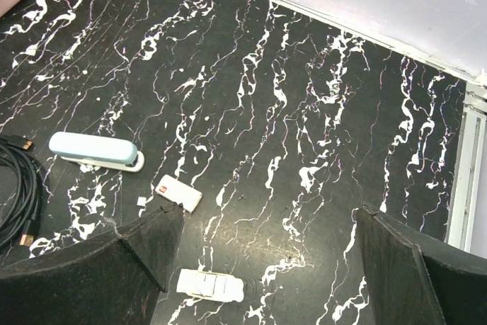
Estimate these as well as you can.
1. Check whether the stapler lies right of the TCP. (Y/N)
N.
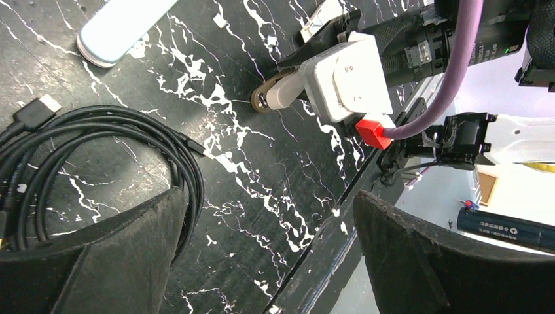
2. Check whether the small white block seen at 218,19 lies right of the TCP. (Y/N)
N.
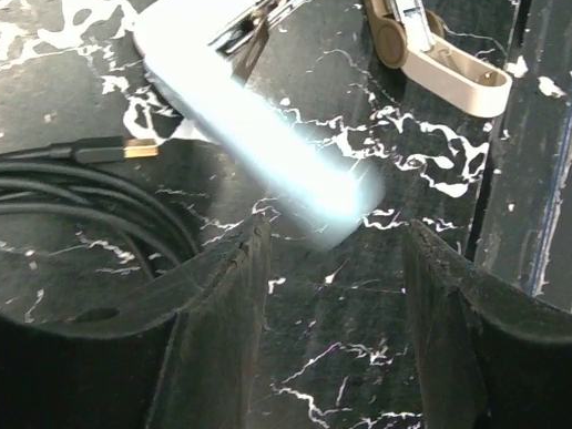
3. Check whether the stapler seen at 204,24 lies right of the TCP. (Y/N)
N.
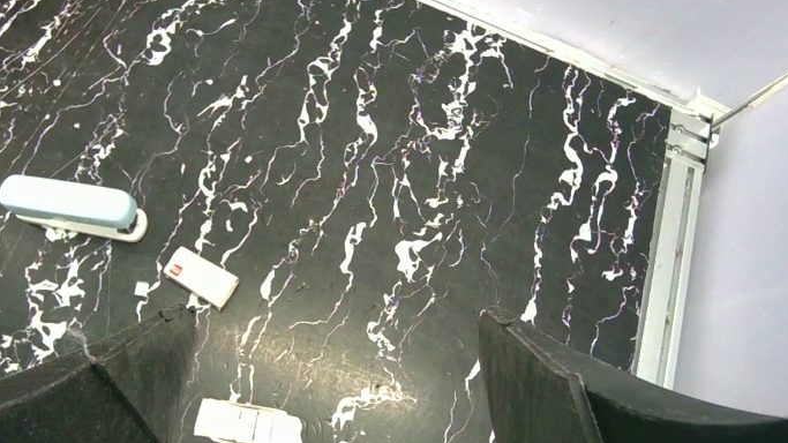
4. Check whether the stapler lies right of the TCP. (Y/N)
N.
